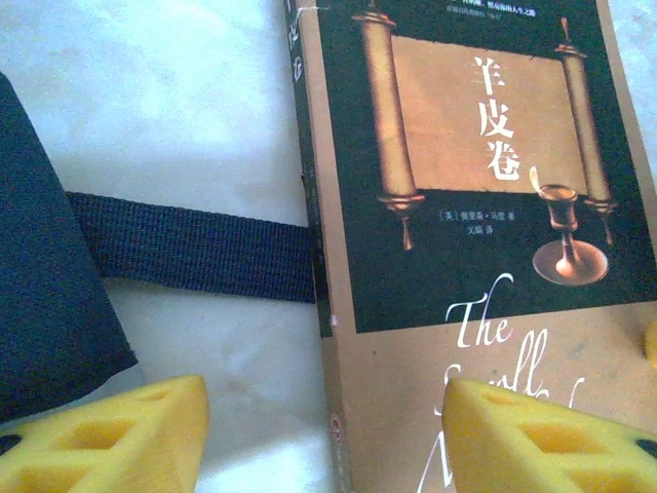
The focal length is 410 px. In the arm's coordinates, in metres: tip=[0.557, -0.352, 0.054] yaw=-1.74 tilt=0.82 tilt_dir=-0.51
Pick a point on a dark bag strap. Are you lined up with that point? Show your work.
Dark bag strap: at (186, 248)
Spot straight below the gripper: (290, 392)
Offset right in the picture ≈ -0.034 m
Offset up in the picture ≈ 0.041 m
Picture right, in the arm's axes = (cos(yaw), sin(yaw)) = (cos(-1.74), sin(-1.74)) = (-0.168, -0.986)
Picture up, in the arm's axes = (-sin(yaw), cos(yaw)) = (0.986, -0.168)
Move = offset right × picture right + offset up × picture up = -0.034 × (-0.168, -0.986) + 0.041 × (0.986, -0.168) = (0.046, 0.027) m
Goal = tip + move = (0.557, -0.352) + (0.046, 0.027) = (0.603, -0.325) m
Distance to move = √(0.046² + 0.027²) = 0.053 m
Lined up (within 0.02 m)? 0.053 ≥ 0.02, so no
